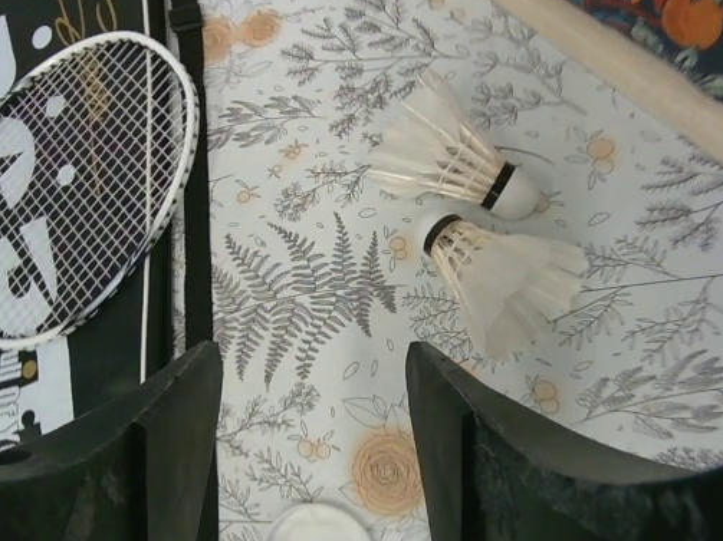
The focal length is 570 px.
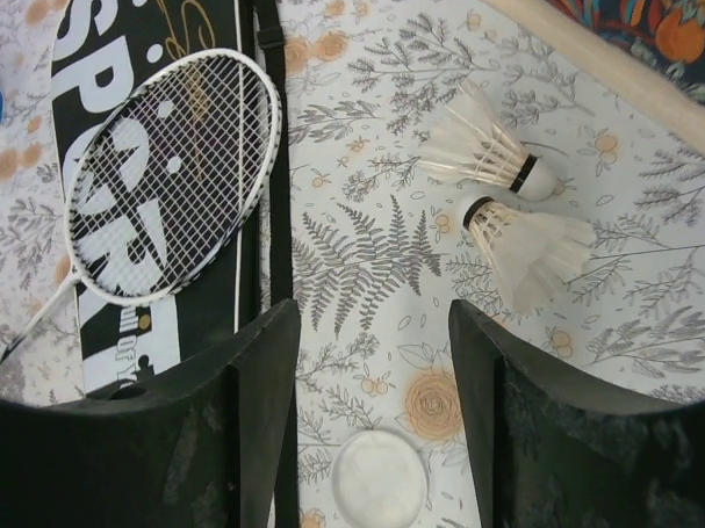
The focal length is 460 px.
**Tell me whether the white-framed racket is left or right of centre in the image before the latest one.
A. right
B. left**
B. left

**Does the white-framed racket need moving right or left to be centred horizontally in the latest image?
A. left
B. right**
B. right

